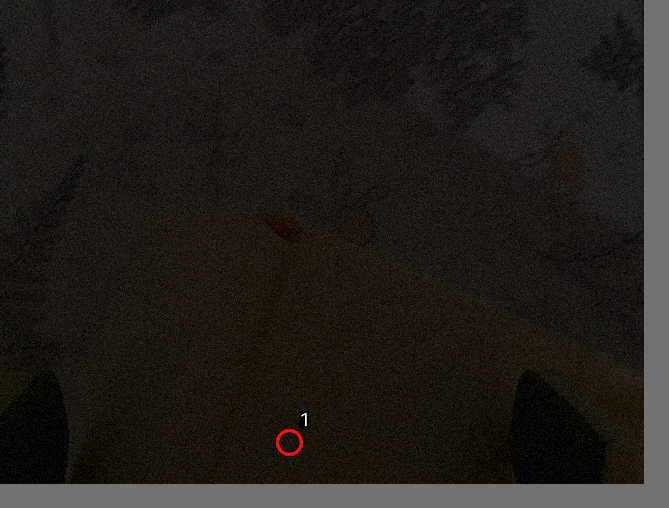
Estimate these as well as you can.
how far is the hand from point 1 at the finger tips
0.5 inches
